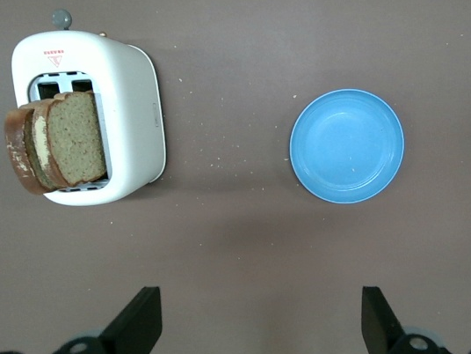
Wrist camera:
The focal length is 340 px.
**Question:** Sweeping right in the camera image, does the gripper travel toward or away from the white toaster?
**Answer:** away from

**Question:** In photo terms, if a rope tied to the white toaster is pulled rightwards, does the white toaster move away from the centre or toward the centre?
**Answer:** toward the centre

